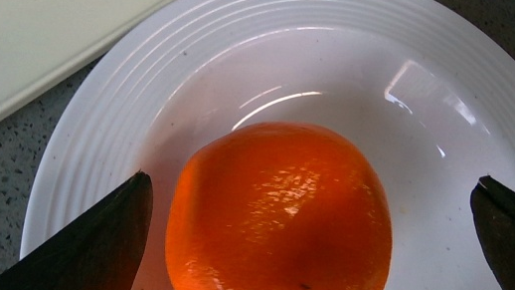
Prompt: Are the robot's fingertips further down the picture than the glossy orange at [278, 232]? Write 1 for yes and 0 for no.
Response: 0

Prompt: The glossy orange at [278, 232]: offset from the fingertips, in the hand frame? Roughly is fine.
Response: 7 millimeters to the left, 11 millimeters down, 5 millimeters back

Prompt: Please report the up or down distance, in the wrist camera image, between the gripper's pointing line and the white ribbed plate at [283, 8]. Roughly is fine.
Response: 19 millimeters up

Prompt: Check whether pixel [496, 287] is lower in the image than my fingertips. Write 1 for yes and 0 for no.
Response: 1

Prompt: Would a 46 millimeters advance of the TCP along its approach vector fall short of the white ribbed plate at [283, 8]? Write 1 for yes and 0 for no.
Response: 1

